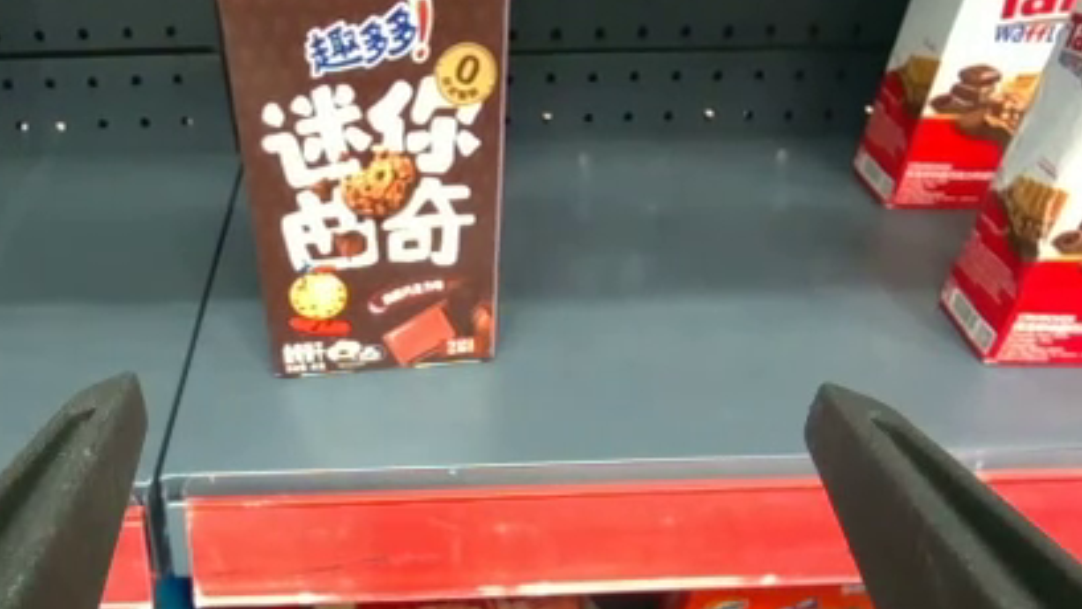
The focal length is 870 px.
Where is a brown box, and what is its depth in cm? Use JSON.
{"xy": [363, 35], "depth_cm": 26.3}
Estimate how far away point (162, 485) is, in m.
0.305
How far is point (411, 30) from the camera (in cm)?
26.4
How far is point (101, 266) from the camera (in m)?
0.416
